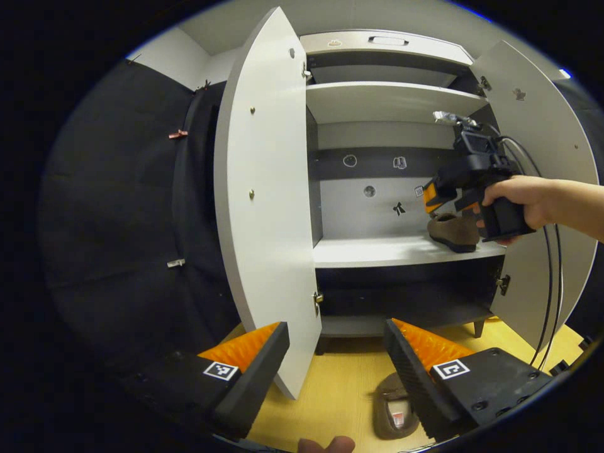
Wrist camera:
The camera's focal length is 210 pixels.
Question: Estimate how far from the lens the shoe cabinet @ 392,100 is. Give it in cm. No need to be exact. Number only.
Answer: 40

Question: Estimate how far from the lens the spot at pixel 455,253 is. Give it in cm. No need to be exact. Number only.
Answer: 33

Question: Estimate how far from the lens the spot at pixel 241,183 is. Give it in cm. No need to be exact. Number only.
Answer: 17

Question: Estimate how far from the lens the spot at pixel 326,277 is. Give it in cm. No need to be exact. Number only.
Answer: 70

